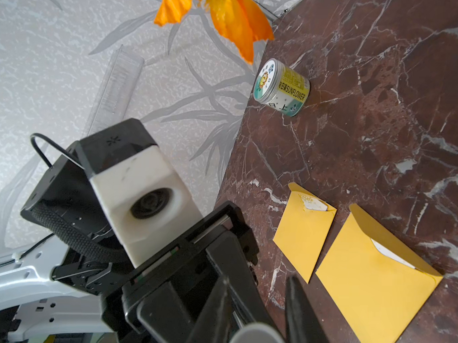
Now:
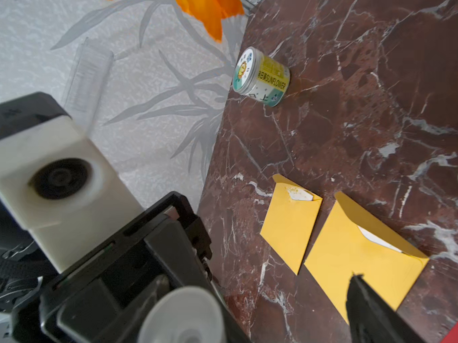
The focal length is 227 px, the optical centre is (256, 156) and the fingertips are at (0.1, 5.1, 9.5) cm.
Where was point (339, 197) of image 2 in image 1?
[353, 209]
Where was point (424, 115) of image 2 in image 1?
[443, 133]
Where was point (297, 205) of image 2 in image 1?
[311, 214]
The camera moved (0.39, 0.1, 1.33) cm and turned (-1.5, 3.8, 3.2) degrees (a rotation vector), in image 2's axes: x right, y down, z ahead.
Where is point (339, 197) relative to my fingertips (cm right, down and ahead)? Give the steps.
In image 1: (353, 209)
Lens distortion: small
Without the rotation = (353, 209) rotated by (1.5, -3.8, -3.2) degrees = (338, 197)
Disparity in x = 338 - 339 = -1 px, too small to triangulate
Depth ≈ 27.3 cm
Right of the camera ≈ 10.0 cm
Down from the camera ≈ 4.7 cm
From the fingertips = (right, down, depth) - fingertips = (10.0, 4.7, 27.3) - (0.1, 5.1, 9.5) = (9.9, -0.4, 17.8) cm
Would the fingertips close on that exact spot? no
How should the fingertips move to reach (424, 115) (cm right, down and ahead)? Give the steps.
In image 1: (443, 133)
Lens distortion: small
Without the rotation = (443, 133) rotated by (1.5, -3.8, -3.2) degrees = (418, 119)
Disparity in x = 418 - 424 = -6 px, too small to triangulate
Depth ≈ 23.0 cm
Right of the camera ≈ 17.1 cm
Down from the camera ≈ -3.9 cm
From the fingertips = (right, down, depth) - fingertips = (17.1, -3.9, 23.0) - (0.1, 5.1, 9.5) = (17.0, -9.0, 13.5) cm
Would the fingertips close on that exact spot? no
